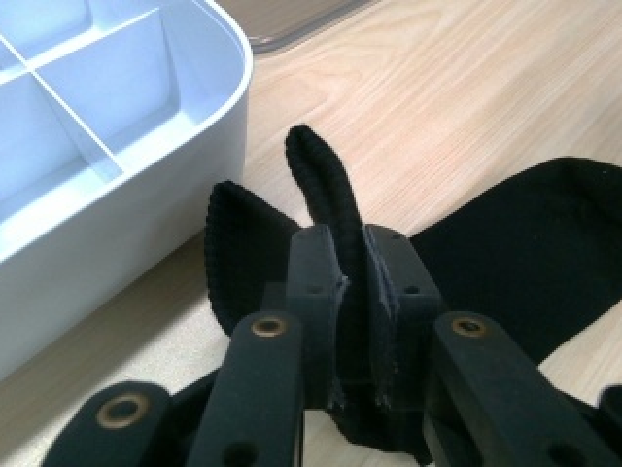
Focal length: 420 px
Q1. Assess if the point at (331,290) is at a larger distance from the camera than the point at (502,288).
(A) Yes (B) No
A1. (B) No

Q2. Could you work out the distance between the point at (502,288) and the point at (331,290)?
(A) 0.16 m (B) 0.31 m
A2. (A) 0.16 m

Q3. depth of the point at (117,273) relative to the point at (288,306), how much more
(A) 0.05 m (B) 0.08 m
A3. (B) 0.08 m

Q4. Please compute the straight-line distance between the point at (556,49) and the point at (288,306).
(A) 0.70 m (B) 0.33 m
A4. (B) 0.33 m

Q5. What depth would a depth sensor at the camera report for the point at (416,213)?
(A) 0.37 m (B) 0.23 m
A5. (B) 0.23 m

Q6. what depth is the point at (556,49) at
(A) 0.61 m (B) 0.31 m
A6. (B) 0.31 m

